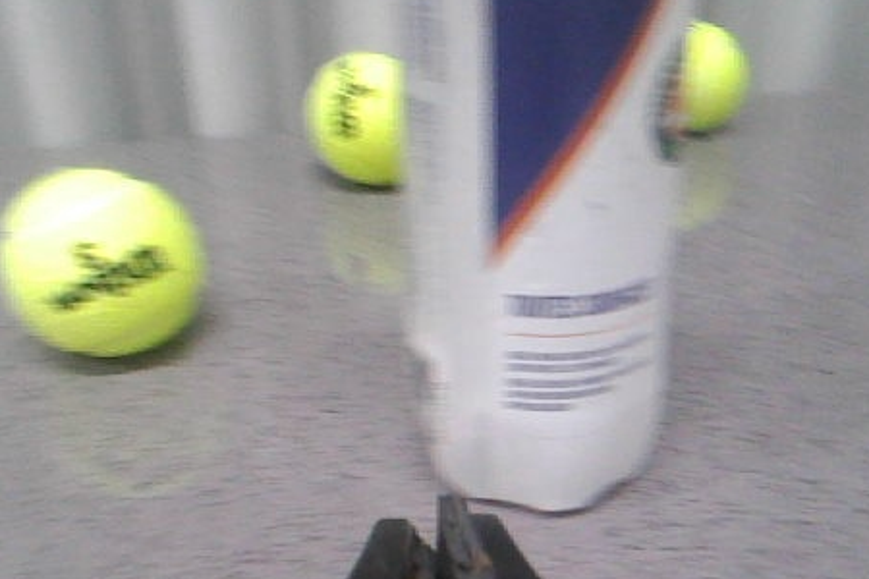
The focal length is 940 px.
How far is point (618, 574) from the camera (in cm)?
25.3
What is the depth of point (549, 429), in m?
0.26
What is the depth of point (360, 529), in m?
0.27
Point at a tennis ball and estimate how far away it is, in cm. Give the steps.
Pixel: (97, 261)
Edges: (83, 351), (113, 172)
Apparent size = √((113 − 83)² + (351 − 172)²) = 181 px
Actual size ≈ 6.4 cm
Distance from the camera = focal length × actual size / apparent size = 940 × 6.4 / 181 = 33.2 cm
